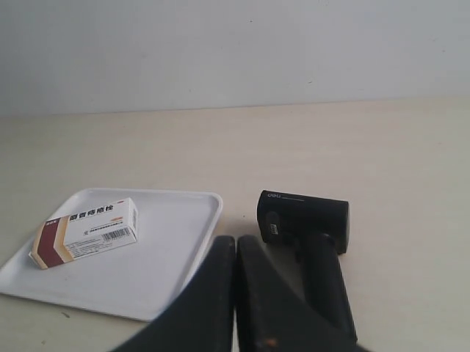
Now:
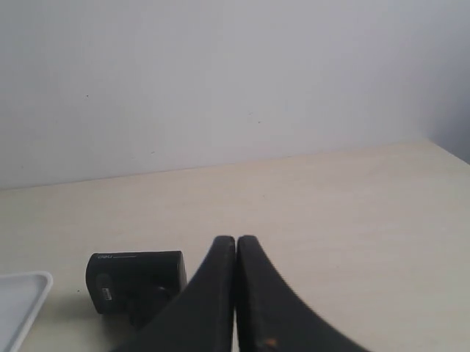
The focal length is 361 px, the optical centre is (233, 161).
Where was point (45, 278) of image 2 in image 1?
[217, 200]
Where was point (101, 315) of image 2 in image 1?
[265, 244]
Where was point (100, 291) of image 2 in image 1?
[269, 226]
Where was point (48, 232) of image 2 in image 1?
[215, 156]
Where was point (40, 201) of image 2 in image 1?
[204, 124]
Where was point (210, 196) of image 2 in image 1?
[371, 137]
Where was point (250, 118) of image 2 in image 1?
[432, 47]
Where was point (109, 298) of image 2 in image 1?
[276, 233]
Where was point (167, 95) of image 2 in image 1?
[335, 20]
